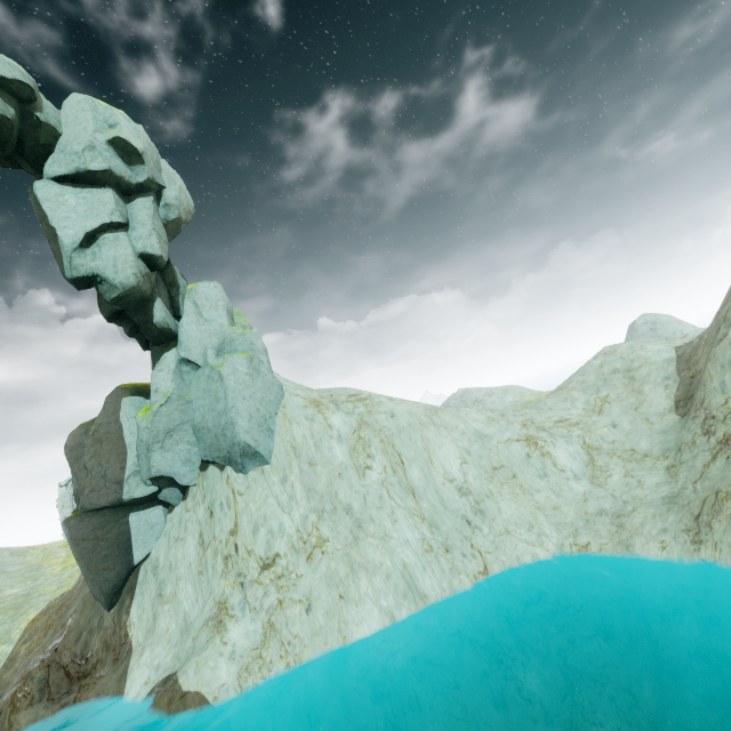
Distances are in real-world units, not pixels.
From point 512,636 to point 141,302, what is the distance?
2266cm

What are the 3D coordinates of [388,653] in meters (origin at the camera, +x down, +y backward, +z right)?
(11.15, -14.12, 0.90)

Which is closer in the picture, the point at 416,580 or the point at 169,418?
the point at 416,580

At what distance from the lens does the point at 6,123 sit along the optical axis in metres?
15.2

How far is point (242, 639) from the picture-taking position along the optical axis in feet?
49.4

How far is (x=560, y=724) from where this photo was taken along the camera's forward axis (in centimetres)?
1229

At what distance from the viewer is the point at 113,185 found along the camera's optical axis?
17.5m

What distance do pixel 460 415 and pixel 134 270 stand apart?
19.2m

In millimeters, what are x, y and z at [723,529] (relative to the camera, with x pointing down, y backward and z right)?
(5406, -12055, 11810)

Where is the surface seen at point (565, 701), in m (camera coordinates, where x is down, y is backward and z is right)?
(11.65, -12.66, 6.95)

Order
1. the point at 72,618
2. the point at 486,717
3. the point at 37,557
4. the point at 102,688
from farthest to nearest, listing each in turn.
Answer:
the point at 37,557 > the point at 72,618 > the point at 102,688 > the point at 486,717

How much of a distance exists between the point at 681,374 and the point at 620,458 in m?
5.44

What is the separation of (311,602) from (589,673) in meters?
10.6

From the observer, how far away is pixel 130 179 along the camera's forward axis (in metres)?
18.0

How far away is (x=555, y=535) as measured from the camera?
16.4 meters

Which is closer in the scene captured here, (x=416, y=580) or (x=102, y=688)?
(x=416, y=580)

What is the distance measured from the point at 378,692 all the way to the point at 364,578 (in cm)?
369

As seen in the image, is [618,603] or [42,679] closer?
[618,603]

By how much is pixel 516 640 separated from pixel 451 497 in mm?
6110

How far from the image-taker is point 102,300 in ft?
63.1

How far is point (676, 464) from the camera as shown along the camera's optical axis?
15336 mm

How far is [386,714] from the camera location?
12992 mm

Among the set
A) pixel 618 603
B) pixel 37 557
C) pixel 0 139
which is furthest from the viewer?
pixel 37 557
